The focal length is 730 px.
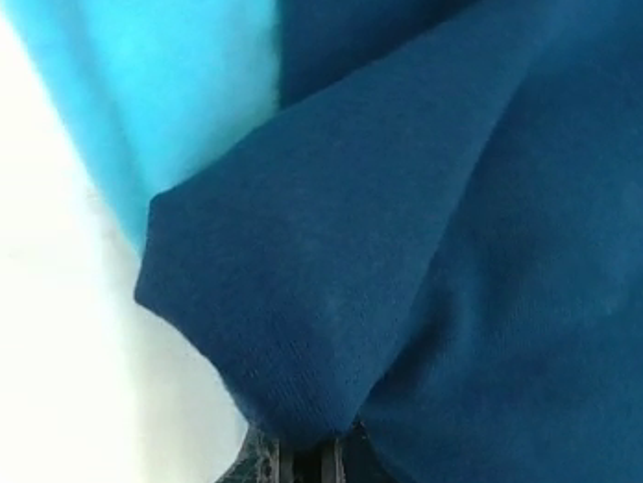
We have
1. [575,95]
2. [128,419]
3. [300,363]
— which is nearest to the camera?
[300,363]

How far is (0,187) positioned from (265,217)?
54 millimetres

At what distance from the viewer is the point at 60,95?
0.479ft

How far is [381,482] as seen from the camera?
97 mm

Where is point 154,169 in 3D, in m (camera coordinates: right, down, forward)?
(-0.034, -0.014, 0.149)

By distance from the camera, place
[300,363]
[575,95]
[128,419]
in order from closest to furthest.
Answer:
[300,363], [128,419], [575,95]

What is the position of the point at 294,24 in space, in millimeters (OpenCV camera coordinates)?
(-6, -45, 156)

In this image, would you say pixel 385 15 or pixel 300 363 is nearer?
pixel 300 363

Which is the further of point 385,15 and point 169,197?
point 385,15

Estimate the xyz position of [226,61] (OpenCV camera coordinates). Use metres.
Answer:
(-0.019, -0.036, 0.152)

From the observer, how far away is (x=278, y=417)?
124 millimetres

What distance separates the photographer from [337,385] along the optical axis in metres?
0.13

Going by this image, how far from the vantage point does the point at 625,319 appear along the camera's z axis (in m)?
0.18

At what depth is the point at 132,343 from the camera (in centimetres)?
15.2

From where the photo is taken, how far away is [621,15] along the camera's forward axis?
17.5 centimetres

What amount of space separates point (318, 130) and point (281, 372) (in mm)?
48

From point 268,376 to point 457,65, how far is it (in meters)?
0.08

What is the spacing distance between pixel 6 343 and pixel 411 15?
109 millimetres

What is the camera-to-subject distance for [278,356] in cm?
12.9

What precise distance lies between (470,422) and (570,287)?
4.0cm

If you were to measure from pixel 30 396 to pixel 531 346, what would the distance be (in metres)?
0.11

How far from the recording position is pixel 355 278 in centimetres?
13.8

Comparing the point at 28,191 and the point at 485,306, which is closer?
the point at 28,191
